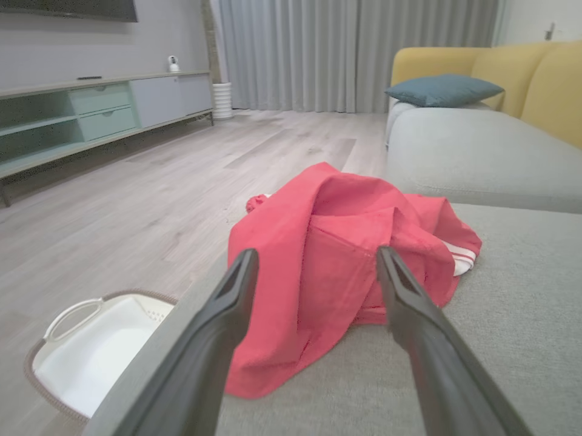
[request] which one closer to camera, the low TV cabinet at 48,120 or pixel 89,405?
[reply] Pixel 89,405 is closer to the camera.
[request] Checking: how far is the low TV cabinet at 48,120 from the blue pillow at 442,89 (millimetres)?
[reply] That's roughly 2129 mm.
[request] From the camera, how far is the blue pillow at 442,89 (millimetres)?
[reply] Approximately 1529 mm.
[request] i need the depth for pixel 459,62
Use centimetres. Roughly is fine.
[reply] The depth is 239 cm.
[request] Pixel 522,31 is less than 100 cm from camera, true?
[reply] No.
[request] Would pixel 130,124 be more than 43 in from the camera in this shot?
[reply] Yes.
